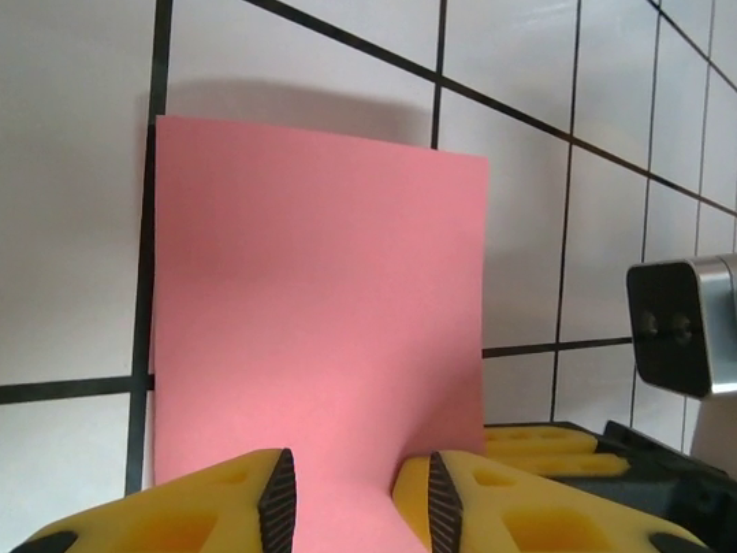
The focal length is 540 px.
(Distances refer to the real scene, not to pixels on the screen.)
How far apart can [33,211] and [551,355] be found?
223mm

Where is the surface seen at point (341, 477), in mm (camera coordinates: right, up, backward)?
(-8, -57, -153)

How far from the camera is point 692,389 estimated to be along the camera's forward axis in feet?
0.53

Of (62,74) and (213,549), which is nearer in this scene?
(213,549)

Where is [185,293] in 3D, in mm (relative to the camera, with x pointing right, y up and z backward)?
(-44, -4, -129)

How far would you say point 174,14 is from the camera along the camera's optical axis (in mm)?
127

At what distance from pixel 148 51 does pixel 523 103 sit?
0.527ft

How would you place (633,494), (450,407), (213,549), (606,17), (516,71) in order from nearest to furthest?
1. (213,549)
2. (633,494)
3. (450,407)
4. (516,71)
5. (606,17)

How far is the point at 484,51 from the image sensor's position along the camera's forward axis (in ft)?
0.69

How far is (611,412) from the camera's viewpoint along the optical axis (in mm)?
312

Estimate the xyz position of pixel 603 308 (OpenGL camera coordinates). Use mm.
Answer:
(128, -17, -296)

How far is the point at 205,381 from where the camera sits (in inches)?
5.23

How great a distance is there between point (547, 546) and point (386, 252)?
0.314ft

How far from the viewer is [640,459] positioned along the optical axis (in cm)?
15.5

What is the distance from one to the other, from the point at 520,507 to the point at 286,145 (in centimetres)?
10.1

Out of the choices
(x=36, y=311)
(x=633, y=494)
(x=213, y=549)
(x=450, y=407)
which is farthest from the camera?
(x=450, y=407)

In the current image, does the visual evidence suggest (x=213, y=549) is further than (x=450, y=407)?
No

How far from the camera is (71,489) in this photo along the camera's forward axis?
0.12m

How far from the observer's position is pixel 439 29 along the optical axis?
0.19 metres

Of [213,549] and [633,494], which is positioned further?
[633,494]

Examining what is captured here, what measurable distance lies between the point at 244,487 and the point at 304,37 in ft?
0.41

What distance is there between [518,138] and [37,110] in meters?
0.18

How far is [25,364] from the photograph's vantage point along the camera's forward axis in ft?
0.36
